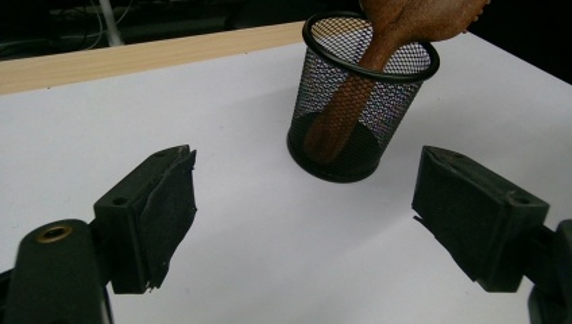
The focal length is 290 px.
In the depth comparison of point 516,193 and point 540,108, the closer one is point 516,193.
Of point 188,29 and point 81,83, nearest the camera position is point 81,83.
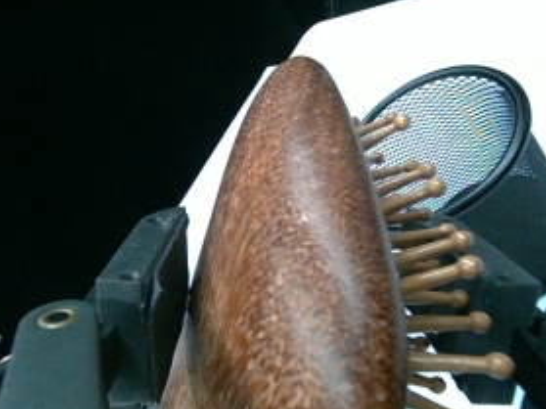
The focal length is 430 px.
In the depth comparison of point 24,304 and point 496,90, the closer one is point 496,90.
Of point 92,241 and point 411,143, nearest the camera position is point 411,143.
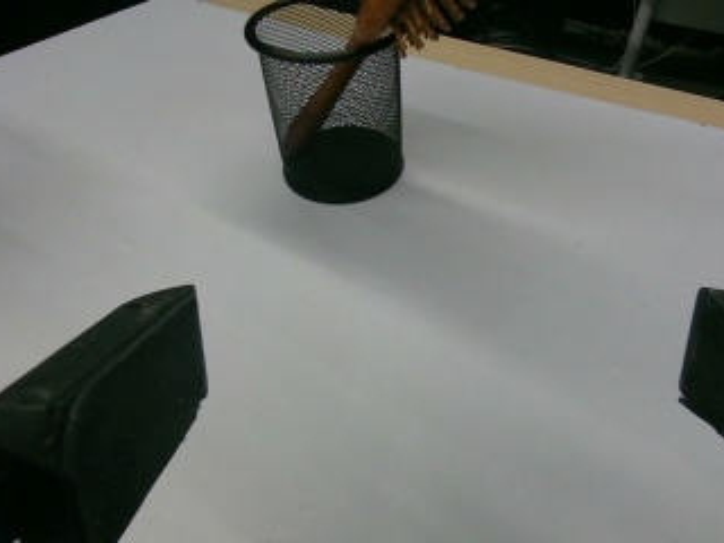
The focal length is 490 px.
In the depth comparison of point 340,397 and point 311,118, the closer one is point 340,397.
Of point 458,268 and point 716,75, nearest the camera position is point 458,268.
